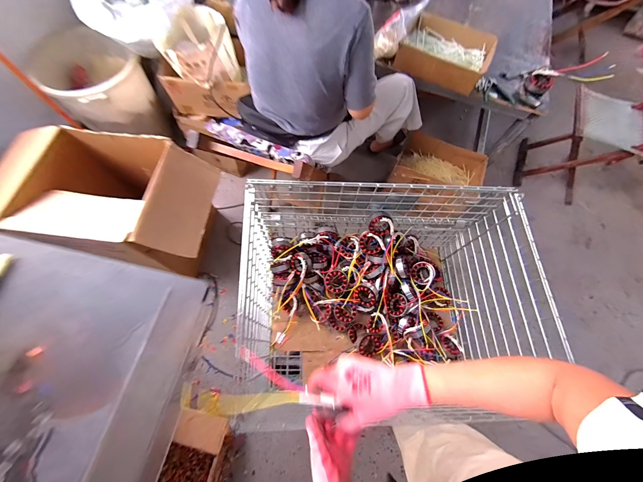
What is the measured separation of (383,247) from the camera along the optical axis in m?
0.987

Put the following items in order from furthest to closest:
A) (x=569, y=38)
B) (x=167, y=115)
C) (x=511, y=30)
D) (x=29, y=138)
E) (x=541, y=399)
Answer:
(x=569, y=38), (x=167, y=115), (x=511, y=30), (x=29, y=138), (x=541, y=399)

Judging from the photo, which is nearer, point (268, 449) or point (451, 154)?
point (268, 449)

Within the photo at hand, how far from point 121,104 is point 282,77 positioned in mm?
813

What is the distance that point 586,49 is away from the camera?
1802 mm

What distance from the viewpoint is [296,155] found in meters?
0.861

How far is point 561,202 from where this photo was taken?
1.445 metres

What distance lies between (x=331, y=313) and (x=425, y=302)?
37.7 centimetres

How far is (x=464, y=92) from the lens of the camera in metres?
0.994

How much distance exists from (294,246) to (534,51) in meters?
1.246

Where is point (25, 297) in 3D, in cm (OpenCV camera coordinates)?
(-53.5, 10.2, 49.2)

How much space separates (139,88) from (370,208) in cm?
116.9

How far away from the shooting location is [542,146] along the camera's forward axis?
1.662 m

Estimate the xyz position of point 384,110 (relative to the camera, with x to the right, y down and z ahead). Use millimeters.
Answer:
(227, -470, 981)

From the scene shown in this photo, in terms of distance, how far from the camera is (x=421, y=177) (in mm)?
1175

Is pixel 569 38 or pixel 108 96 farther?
pixel 569 38

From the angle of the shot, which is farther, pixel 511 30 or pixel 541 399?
pixel 511 30

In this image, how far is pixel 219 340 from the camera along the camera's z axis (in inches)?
46.45

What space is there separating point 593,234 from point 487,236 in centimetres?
94.4

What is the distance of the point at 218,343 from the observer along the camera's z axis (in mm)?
1177

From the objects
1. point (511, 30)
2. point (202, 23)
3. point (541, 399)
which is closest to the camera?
point (541, 399)

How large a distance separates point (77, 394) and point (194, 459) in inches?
27.76

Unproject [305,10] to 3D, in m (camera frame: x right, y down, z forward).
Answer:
(-0.037, -0.528, 0.624)
